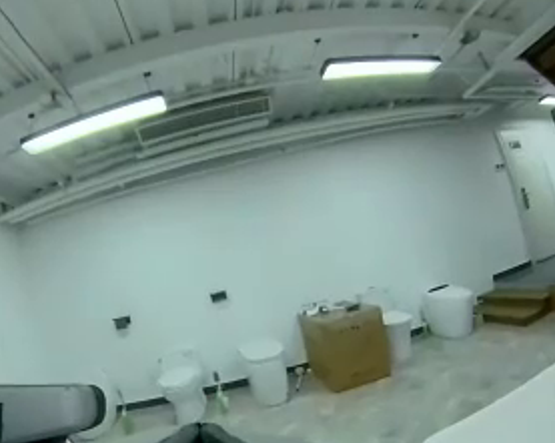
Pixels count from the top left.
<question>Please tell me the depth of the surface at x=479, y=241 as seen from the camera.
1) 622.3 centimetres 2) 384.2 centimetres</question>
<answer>2) 384.2 centimetres</answer>
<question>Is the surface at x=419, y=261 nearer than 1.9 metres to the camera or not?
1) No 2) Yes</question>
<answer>1) No</answer>
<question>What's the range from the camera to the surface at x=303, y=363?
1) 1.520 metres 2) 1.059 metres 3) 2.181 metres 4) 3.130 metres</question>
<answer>4) 3.130 metres</answer>
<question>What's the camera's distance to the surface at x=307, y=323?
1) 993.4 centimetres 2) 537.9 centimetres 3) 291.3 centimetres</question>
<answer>3) 291.3 centimetres</answer>
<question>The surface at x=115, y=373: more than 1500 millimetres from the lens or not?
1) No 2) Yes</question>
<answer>2) Yes</answer>
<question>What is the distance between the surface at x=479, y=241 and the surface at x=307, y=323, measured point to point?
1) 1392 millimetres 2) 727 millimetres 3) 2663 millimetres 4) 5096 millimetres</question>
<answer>3) 2663 millimetres</answer>
